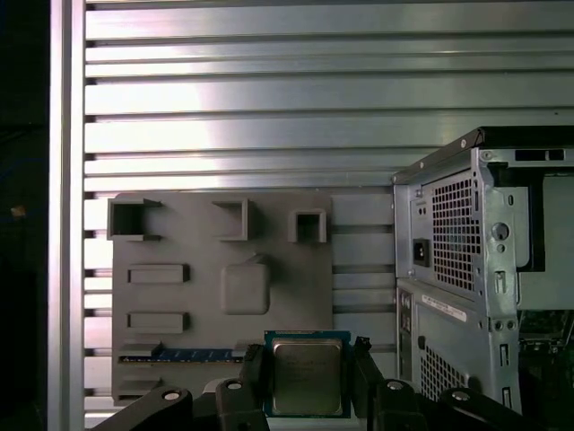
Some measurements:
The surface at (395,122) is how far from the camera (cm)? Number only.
36.3
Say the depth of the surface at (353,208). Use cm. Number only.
36.1
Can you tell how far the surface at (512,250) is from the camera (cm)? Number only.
18.7
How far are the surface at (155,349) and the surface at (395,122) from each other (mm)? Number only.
327
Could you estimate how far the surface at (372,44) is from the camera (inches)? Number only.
14.4
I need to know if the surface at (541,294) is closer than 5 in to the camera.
No
